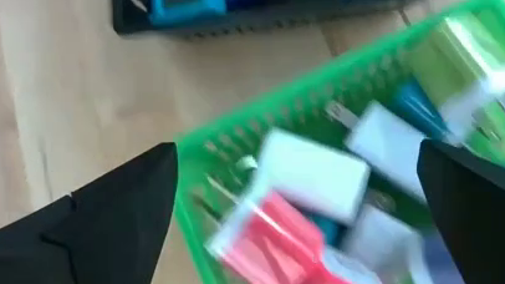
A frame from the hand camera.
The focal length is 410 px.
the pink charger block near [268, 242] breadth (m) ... 0.035
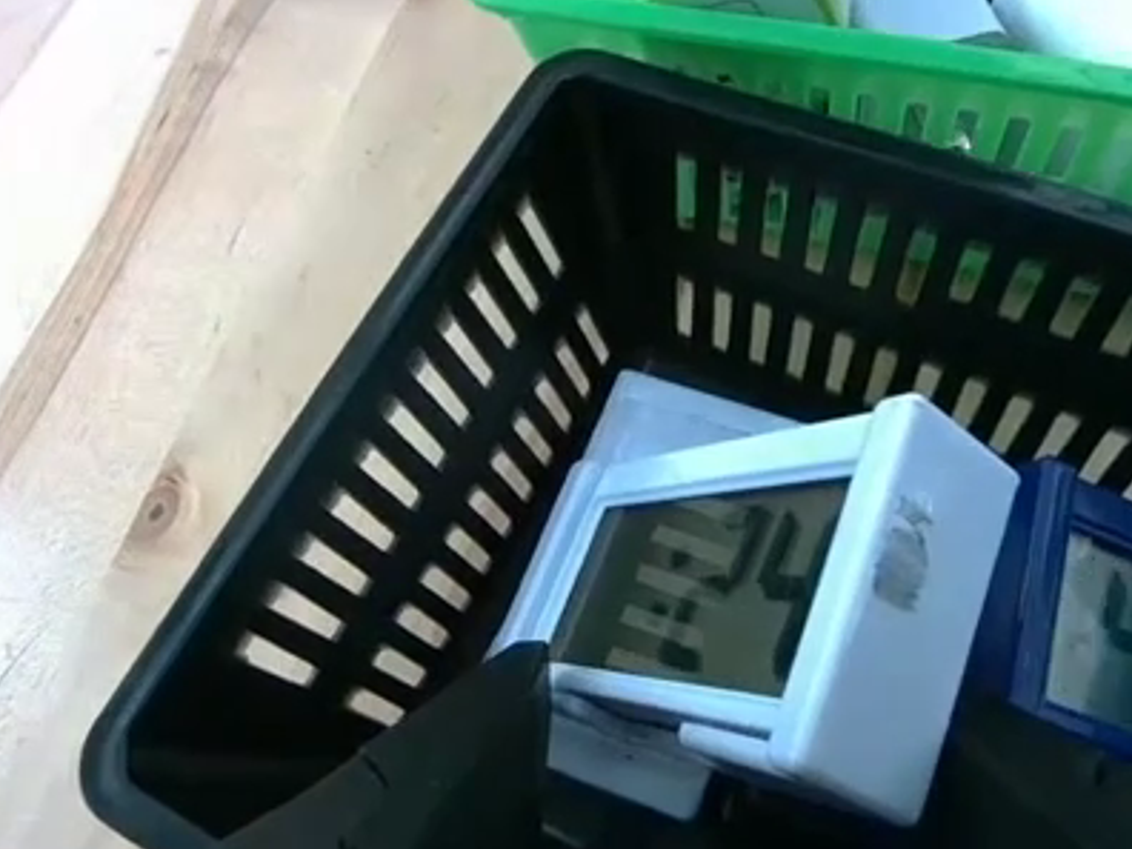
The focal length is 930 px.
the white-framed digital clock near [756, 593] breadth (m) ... 0.035
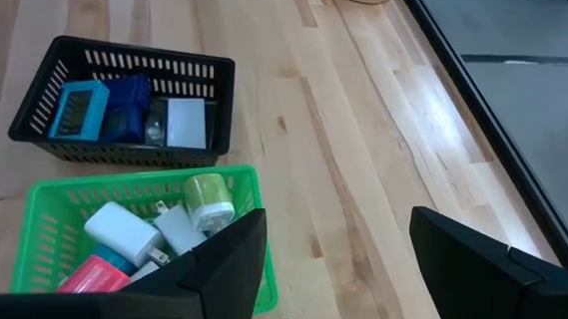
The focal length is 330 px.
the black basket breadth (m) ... 0.111
